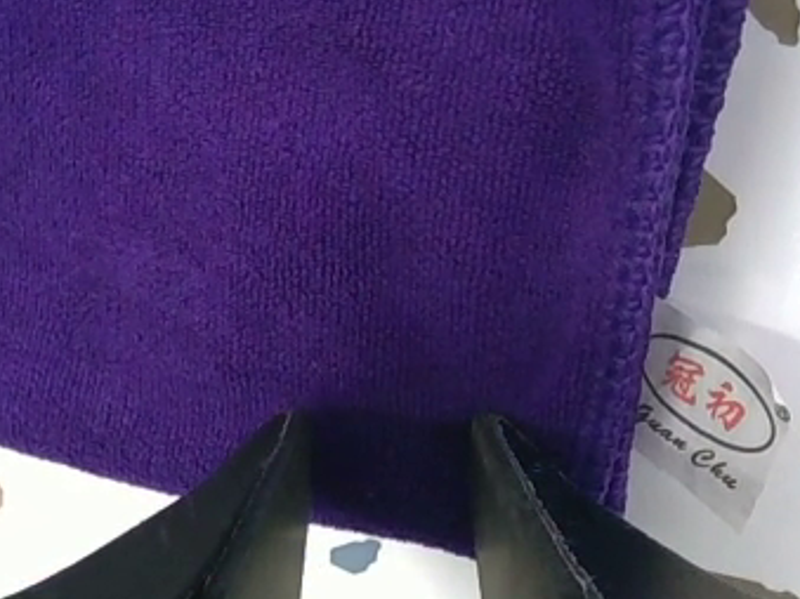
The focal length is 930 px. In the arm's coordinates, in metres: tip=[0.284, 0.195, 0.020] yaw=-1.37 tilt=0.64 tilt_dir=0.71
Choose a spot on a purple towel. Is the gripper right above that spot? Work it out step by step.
Purple towel: pixel (107, 104)
Going straight down, the gripper lands at: (388, 436)
Offset right in the image ≈ -0.047 m
Offset up in the image ≈ 0.050 m
Image right, in the arm's axes = (cos(yaw), sin(yaw)) = (cos(-1.37), sin(-1.37)) = (0.199, -0.980)
Image up, in the arm's axes = (-sin(yaw), cos(yaw)) = (0.980, 0.199)
Move = offset right × image right + offset up × image up = -0.047 × (0.199, -0.980) + 0.050 × (0.980, 0.199) = (0.040, 0.056) m
Goal = tip + move = (0.284, 0.195) + (0.040, 0.056) = (0.324, 0.251) m
Length of the move = √(0.040² + 0.056²) = 0.069 m
Lined up (within 0.02 m)? 0.069 ≥ 0.02, so no
